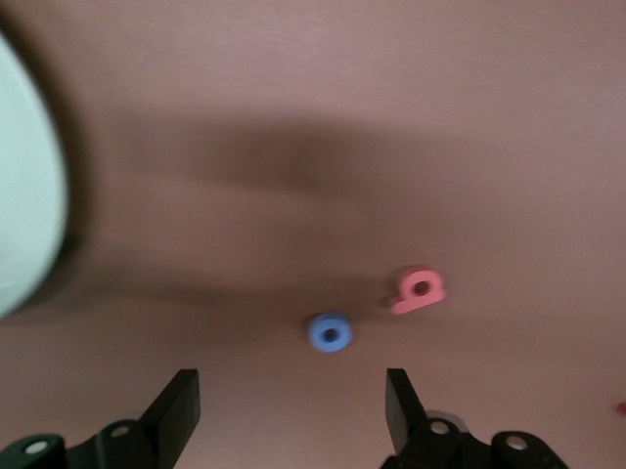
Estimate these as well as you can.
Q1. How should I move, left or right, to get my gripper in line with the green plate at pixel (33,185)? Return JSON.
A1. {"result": "left"}

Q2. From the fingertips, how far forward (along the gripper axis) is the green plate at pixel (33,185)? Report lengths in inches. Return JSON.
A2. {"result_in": 1.1}

